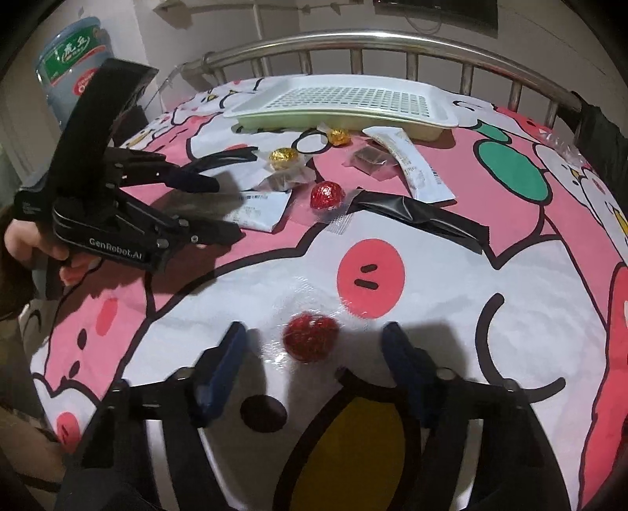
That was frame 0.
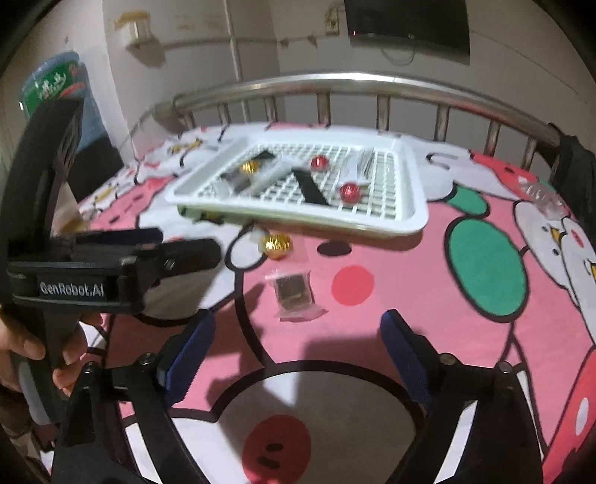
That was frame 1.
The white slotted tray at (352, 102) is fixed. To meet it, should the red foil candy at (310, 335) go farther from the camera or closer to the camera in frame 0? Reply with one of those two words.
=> farther
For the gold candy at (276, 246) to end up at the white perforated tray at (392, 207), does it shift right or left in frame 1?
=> right
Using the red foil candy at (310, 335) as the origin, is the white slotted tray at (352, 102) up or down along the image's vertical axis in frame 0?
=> up
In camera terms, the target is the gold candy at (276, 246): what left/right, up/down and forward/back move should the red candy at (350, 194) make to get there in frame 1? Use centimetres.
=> 7.6 to the left, 5.6 down, 2.6 back
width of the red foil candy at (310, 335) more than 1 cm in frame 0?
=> Yep
